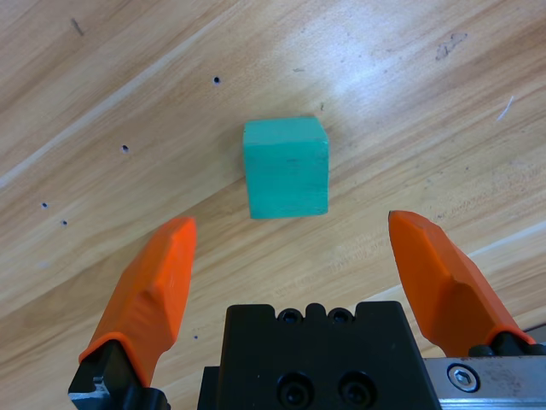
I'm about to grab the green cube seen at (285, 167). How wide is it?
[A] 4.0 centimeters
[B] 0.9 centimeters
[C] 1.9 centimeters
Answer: A
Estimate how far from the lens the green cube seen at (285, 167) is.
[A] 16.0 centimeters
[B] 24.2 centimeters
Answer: A
